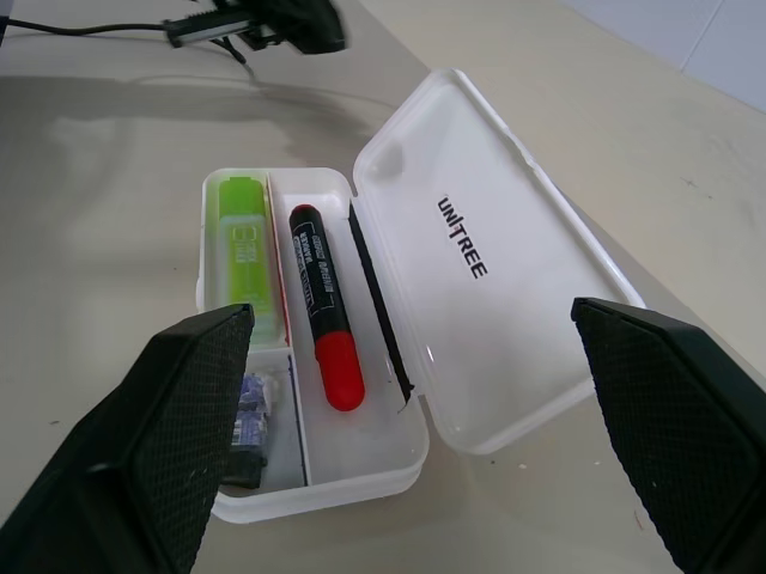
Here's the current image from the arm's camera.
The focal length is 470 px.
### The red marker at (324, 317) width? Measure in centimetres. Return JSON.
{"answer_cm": 1.7}

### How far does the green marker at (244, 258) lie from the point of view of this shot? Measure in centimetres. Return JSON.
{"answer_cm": 24.2}

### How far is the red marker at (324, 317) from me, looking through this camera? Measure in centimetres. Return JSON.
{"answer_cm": 22.6}

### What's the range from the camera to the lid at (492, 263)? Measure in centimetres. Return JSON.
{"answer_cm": 19.0}

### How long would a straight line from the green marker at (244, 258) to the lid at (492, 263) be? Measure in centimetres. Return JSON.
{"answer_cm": 12.5}

